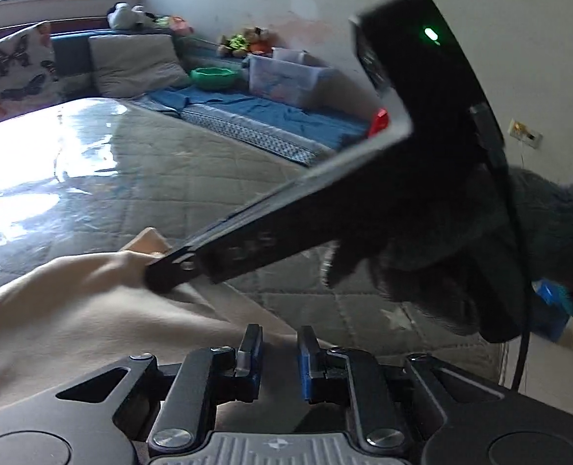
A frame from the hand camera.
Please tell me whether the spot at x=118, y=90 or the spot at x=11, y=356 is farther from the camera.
spot at x=118, y=90

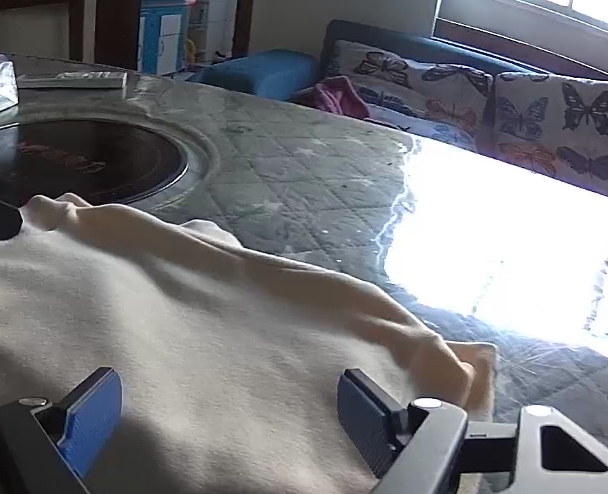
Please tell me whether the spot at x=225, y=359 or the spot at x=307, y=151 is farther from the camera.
spot at x=307, y=151

